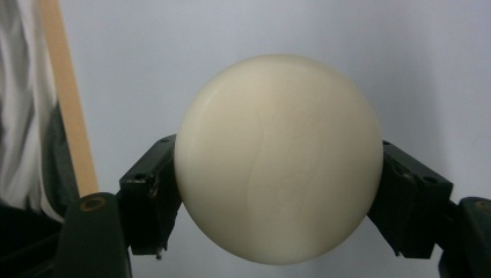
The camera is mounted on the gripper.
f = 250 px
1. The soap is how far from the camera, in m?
0.065
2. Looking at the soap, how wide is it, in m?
0.058
